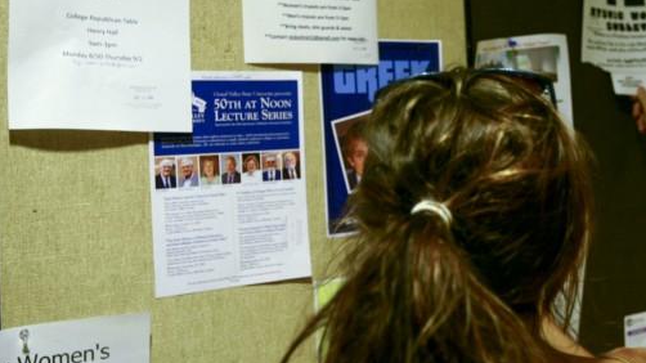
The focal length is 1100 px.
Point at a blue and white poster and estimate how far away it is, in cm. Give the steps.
Pixel: (230, 187)
Opposite edges: (210, 290), (256, 74)
Span in the image = sqrt((256 - 210)**2 + (290 - 74)**2) = 221 px
Physical span ~ 28.0 cm
Distance from the camera = focal length * physical span / span in the image = 1100 * 28.0 / 221 = 139.4 cm
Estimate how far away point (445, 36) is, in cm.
160.2
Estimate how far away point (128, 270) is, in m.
1.320
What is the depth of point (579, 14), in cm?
177.8
